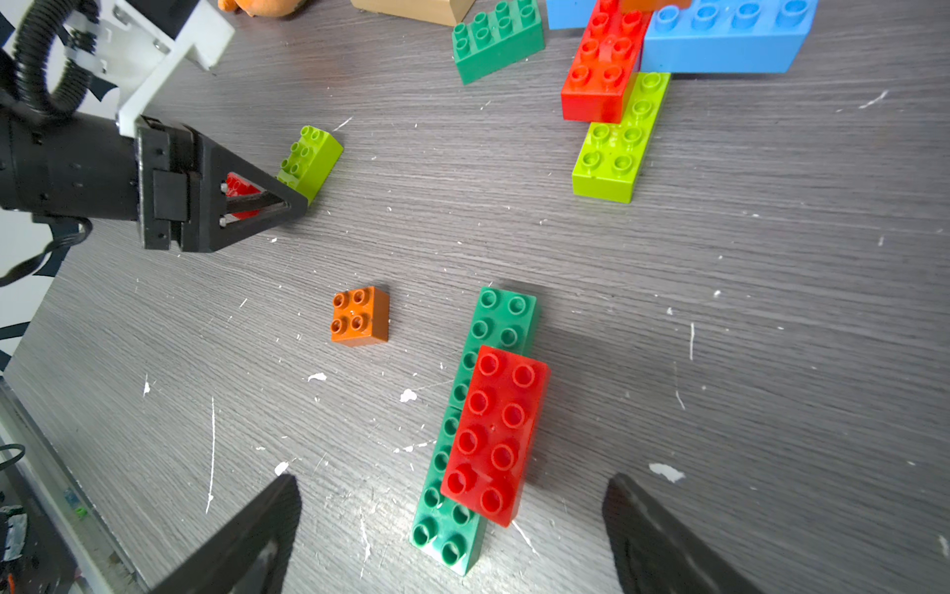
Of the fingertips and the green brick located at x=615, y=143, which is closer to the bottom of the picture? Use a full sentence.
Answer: The fingertips are closer to the bottom edge than the green brick located at x=615, y=143.
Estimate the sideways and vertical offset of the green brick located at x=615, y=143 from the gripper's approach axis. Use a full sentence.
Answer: To line the gripper up with the green brick located at x=615, y=143 in its own frame, it should move 3.3 inches right and 3.1 inches up.
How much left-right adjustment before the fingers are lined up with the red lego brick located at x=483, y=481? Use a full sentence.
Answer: To line the gripper up with the red lego brick located at x=483, y=481, it needs to move 0.4 inches right.
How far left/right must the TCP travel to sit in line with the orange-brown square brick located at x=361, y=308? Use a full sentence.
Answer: For the fingers to line up with the orange-brown square brick located at x=361, y=308, the hand should shift 2.5 inches left.
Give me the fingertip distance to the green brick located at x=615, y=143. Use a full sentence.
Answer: The distance separating the green brick located at x=615, y=143 from the fingertips is 6.9 inches.
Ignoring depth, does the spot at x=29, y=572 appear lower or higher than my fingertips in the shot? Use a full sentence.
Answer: In the shot, the spot at x=29, y=572 appears lower than the fingertips.
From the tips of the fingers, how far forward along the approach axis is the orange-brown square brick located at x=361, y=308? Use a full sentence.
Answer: Moving straight along its axis, the tool tip reaches the level of the orange-brown square brick located at x=361, y=308 after 5.1 inches.
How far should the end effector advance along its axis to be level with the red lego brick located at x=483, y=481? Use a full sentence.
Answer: To be level with the red lego brick located at x=483, y=481, the gripper must still advance 1.3 inches.
